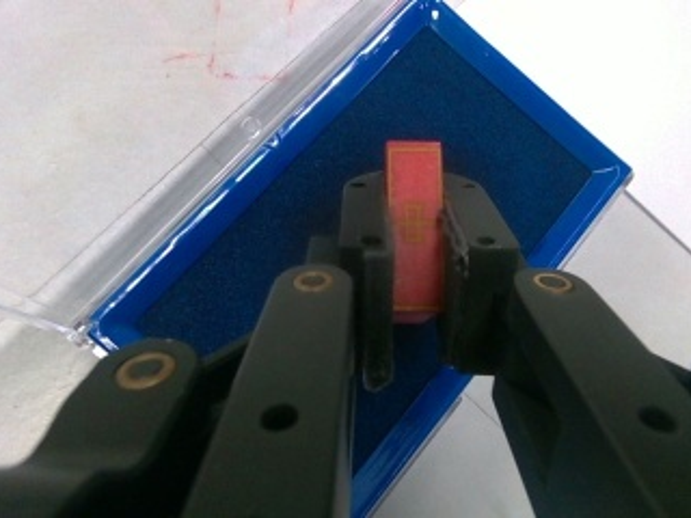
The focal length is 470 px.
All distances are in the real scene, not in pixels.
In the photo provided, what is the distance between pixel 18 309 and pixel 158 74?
0.077 meters

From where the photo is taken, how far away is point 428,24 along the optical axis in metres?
0.136

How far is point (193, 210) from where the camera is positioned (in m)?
0.122

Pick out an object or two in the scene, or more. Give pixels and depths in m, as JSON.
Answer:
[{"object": "shallow blue-rimmed rectangular case", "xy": [523, 141], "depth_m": 0.133}]

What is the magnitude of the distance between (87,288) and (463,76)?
122 mm

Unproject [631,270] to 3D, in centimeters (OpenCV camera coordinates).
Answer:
(9.2, 0.4, 14.4)

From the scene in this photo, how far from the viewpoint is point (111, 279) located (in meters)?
0.133

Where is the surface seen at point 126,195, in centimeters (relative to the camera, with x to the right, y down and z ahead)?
(-6.2, -1.8, 13.8)

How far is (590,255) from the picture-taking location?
0.144m

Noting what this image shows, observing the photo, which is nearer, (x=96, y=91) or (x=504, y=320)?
(x=504, y=320)

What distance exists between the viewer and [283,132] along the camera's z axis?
12.5cm

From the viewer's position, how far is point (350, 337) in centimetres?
7.0

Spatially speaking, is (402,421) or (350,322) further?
(402,421)

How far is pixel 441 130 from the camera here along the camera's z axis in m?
0.132

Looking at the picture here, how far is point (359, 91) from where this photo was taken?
132mm

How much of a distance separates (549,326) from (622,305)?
0.309ft

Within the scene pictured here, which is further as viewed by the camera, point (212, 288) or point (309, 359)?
point (212, 288)

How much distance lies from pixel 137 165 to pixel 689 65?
186mm
